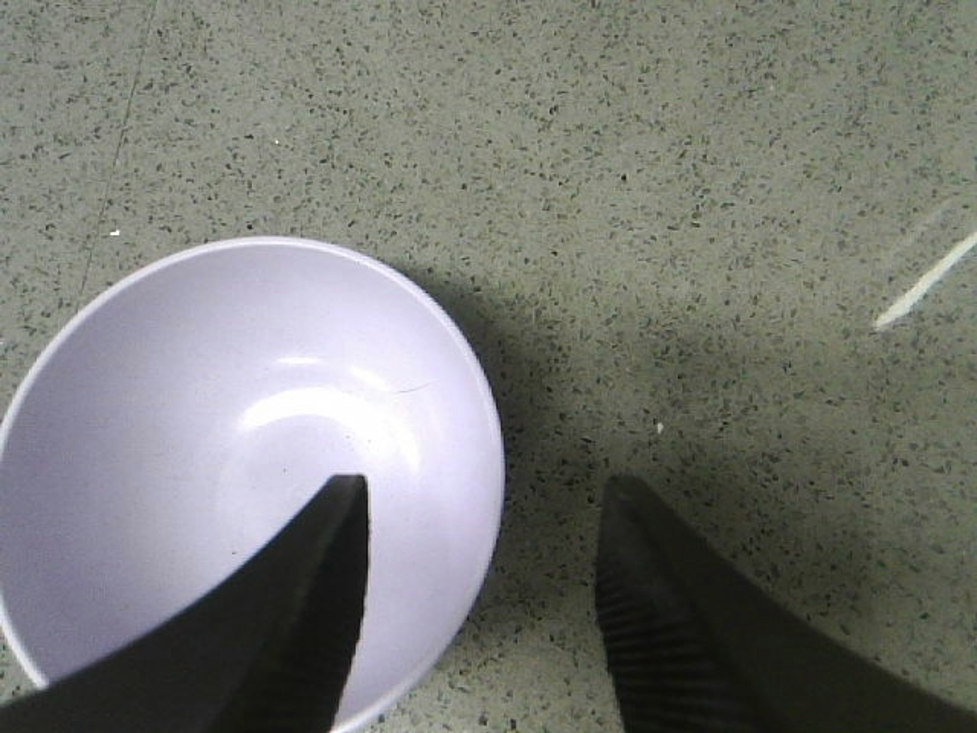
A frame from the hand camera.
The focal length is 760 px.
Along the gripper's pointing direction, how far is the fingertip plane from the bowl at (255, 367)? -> 0.125 m
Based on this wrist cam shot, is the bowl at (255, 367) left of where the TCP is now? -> Yes
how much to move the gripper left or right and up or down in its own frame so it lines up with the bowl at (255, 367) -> 0.074 m to the left; 0.024 m down
